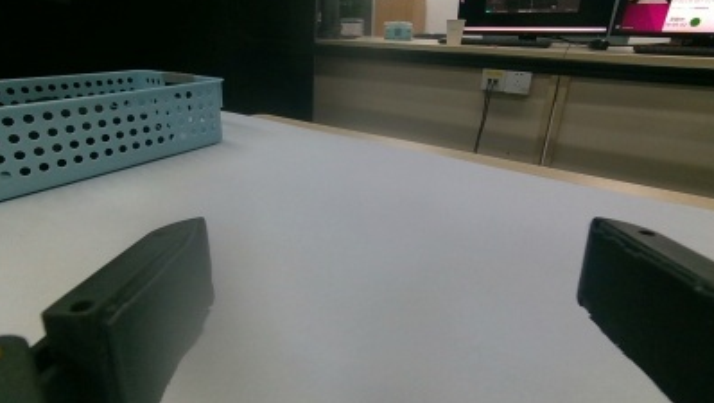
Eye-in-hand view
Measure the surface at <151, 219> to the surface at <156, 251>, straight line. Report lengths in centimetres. 29.8 cm
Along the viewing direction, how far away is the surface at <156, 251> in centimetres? 7.2 cm
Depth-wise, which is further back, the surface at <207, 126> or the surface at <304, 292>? The surface at <207, 126>
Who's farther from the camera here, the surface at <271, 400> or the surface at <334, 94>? The surface at <334, 94>
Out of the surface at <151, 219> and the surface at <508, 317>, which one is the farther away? The surface at <151, 219>
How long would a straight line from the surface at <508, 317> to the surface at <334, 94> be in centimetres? 165.7 cm
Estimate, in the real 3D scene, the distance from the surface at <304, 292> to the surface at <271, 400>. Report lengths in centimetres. 7.7 cm
